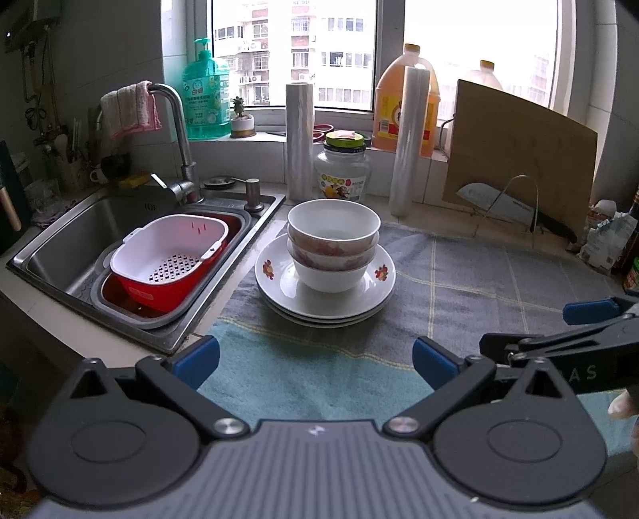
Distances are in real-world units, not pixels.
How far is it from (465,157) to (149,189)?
74.8cm

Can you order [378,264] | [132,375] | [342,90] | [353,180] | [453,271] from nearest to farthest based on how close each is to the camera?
1. [132,375]
2. [378,264]
3. [453,271]
4. [353,180]
5. [342,90]

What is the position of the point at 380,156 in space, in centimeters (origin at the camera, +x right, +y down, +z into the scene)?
(13.6, -23.8, 60.0)

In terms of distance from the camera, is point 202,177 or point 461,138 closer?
point 461,138

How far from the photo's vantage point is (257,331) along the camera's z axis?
34.8cm

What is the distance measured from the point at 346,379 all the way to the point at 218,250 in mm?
287

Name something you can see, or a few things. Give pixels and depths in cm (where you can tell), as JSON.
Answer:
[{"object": "white colander", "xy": [167, 252], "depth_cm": 56.8}, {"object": "steel sink", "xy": [67, 240], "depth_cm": 61.0}, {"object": "oil jug", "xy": [398, 107]}, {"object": "glass jar", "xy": [344, 171]}]

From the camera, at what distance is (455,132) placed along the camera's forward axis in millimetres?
480

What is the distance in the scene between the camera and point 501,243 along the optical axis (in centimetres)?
51.9

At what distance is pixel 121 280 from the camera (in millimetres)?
419

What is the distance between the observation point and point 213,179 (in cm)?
68.2

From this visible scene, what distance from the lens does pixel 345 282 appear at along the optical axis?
0.345 metres

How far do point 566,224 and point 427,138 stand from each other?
36.0cm

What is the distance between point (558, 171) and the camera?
1.436 ft

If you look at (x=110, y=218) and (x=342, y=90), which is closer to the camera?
(x=342, y=90)

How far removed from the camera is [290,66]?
0.653 m

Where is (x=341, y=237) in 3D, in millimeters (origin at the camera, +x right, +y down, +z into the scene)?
(31, -38, 384)

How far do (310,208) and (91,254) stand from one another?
737mm
